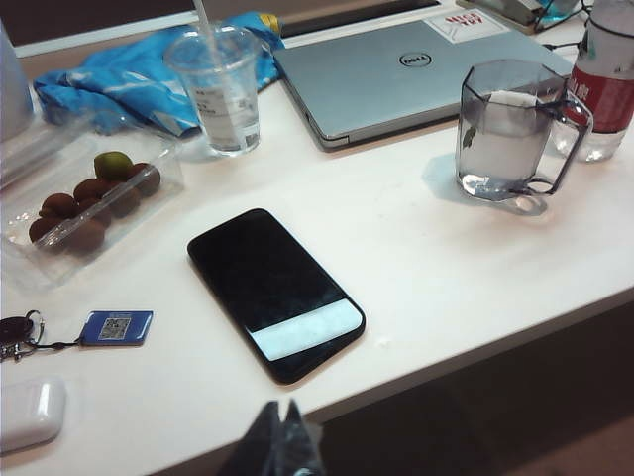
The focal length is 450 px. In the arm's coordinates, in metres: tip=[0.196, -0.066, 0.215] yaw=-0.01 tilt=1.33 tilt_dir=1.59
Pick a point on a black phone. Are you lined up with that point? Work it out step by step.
Black phone: at (291, 311)
Going straight down, the gripper lands: below the image
Offset right in the image: about -0.036 m
Offset up in the image: about 0.169 m
Image right, in the arm's axes = (cos(yaw), sin(yaw)) = (cos(-0.01), sin(-0.01)) = (1.000, -0.010)
Image up, in the arm's axes = (-sin(yaw), cos(yaw)) = (0.010, 1.000)
Move = offset right * image right + offset up * image up = -0.036 * (1.000, -0.010) + 0.169 * (0.010, 1.000) = (-0.034, 0.169) m
Target = tip + move = (0.196, -0.066) + (-0.034, 0.169) = (0.162, 0.103) m
Length of the move = sqrt((-0.034)^2 + 0.169^2) = 0.172 m
Lined up (within 0.02 m)? 0.172 >= 0.02, so no
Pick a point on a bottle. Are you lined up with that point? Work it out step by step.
Bottle: at (601, 78)
Going straight down, the gripper lands: below the image
Offset right in the image: about 0.238 m
Offset up in the image: about 0.345 m
Image right, in the arm's axes = (cos(yaw), sin(yaw)) = (cos(-0.01), sin(-0.01)) = (1.000, -0.010)
Image up, in the arm's axes = (-sin(yaw), cos(yaw)) = (0.010, 1.000)
Move = offset right * image right + offset up * image up = 0.238 * (1.000, -0.010) + 0.345 * (0.010, 1.000) = (0.241, 0.343) m
Target = tip + move = (0.196, -0.066) + (0.241, 0.343) = (0.437, 0.277) m
Length of the move = sqrt(0.241^2 + 0.343^2) = 0.419 m
Lined up (within 0.02 m)? 0.419 >= 0.02, so no
